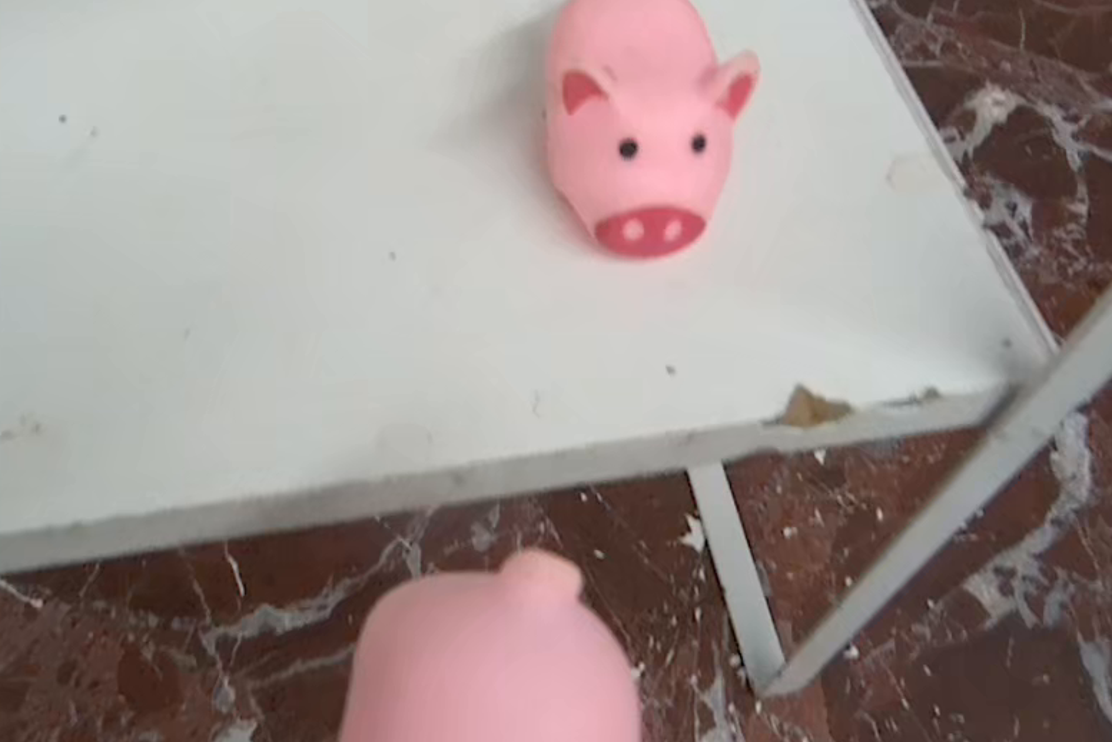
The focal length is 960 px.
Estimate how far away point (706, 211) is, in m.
0.158
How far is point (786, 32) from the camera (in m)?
0.197
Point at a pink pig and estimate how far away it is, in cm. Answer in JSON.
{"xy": [475, 741], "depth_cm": 8.3}
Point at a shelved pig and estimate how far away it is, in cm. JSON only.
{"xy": [640, 118], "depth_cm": 15.1}
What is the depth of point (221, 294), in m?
0.163
